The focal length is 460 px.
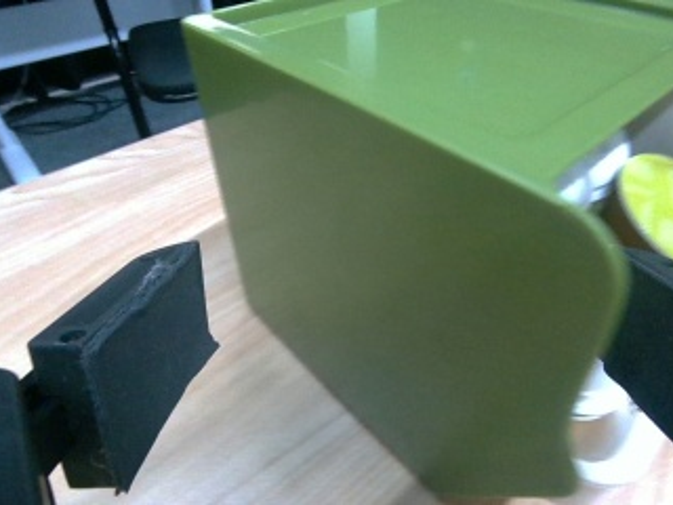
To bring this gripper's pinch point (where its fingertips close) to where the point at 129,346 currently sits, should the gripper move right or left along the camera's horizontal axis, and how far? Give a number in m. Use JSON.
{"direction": "left", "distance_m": 0.047}

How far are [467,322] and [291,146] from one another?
6.3 cm

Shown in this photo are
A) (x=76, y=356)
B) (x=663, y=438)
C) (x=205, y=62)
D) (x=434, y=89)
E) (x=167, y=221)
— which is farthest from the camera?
(x=167, y=221)

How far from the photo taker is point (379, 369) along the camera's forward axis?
0.140m

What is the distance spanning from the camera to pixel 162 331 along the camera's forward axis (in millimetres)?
80

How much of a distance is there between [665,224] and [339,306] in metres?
0.107

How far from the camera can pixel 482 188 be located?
0.076m

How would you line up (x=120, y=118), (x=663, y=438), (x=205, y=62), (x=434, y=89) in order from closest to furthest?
1. (x=434, y=89)
2. (x=205, y=62)
3. (x=663, y=438)
4. (x=120, y=118)

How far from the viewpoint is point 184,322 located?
88 millimetres

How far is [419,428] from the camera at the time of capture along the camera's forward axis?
0.138 metres

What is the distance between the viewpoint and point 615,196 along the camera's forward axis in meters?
0.147

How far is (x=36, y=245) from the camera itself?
0.258 meters

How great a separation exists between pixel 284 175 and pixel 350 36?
0.158 feet

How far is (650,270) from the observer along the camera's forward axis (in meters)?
0.067

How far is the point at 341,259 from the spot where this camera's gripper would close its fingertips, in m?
0.021

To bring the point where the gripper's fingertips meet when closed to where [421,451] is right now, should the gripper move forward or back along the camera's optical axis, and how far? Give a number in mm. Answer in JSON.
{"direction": "forward", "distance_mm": 33}

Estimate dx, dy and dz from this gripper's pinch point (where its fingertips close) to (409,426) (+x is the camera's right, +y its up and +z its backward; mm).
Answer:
(8, -48, -31)

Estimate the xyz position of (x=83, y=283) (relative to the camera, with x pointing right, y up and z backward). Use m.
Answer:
(-0.128, -0.015, -0.235)

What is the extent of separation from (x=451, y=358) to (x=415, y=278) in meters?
0.022

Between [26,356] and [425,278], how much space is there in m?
0.191

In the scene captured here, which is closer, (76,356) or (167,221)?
(76,356)

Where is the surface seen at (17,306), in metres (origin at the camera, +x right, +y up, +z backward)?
(-0.153, -0.026, -0.225)

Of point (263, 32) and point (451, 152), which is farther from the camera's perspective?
point (263, 32)

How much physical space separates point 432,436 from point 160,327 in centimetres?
9.1

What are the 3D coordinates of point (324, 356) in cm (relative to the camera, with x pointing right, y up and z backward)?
(-0.4, -3.9, -17.1)

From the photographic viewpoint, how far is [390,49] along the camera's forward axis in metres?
0.128

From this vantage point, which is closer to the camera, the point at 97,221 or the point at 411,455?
the point at 411,455
